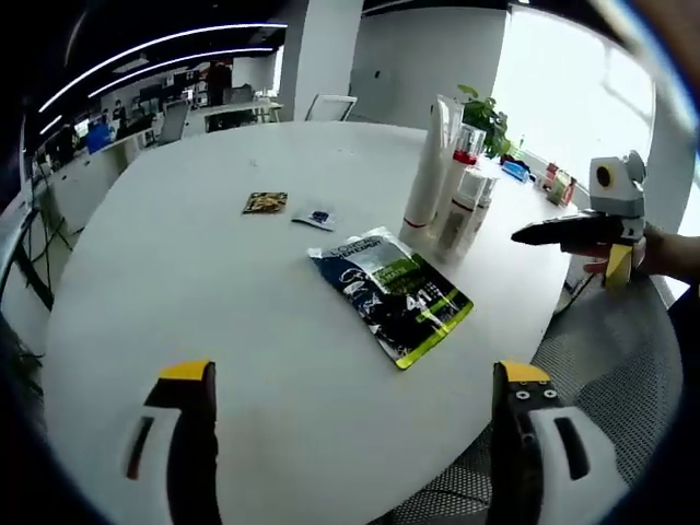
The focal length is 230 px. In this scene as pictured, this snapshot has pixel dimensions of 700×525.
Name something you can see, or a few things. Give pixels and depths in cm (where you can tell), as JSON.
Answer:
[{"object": "mesh chair seat", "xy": [611, 362]}, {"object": "tall white tube", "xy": [423, 166], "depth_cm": 22.5}, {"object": "red-collared pump bottle", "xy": [457, 175]}, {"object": "round white table", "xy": [219, 284], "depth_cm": 20.4}]

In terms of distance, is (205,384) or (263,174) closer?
(205,384)

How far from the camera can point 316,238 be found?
0.28m

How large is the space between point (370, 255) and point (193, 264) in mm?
208

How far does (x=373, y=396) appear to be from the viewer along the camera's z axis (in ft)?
0.50

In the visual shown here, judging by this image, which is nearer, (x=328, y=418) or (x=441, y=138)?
(x=328, y=418)

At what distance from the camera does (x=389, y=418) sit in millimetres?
139

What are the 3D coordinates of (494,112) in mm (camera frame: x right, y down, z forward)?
(611, -649, 702)

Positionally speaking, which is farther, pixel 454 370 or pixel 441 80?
pixel 441 80

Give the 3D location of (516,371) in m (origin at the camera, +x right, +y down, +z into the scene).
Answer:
(0.076, 0.051, 0.079)

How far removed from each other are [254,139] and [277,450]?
791mm

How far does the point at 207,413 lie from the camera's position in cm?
6.0

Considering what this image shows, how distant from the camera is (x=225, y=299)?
19.3 cm

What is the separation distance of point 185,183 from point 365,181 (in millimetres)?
380

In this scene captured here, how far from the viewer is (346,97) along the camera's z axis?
3.632 ft

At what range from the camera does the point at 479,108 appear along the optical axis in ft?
2.27

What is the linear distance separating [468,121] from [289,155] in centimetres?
73.5

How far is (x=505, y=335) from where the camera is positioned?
20.5 centimetres
